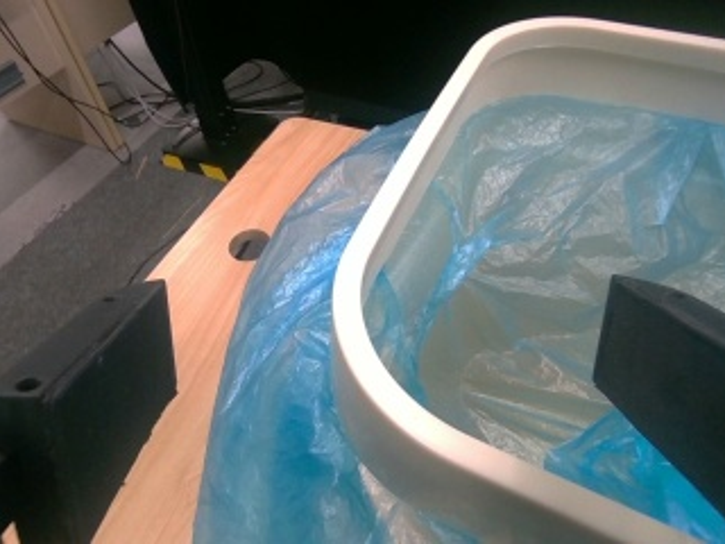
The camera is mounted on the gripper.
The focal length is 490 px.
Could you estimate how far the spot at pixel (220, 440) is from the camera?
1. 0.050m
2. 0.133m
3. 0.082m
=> 2
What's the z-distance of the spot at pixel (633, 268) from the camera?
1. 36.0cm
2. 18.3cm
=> 2
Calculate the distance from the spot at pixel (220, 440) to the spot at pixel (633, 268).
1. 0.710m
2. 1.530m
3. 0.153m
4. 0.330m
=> 3
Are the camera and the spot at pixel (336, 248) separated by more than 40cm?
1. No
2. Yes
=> 1
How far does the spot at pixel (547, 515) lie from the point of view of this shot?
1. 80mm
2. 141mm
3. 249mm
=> 1
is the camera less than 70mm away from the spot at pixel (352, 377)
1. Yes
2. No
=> 2
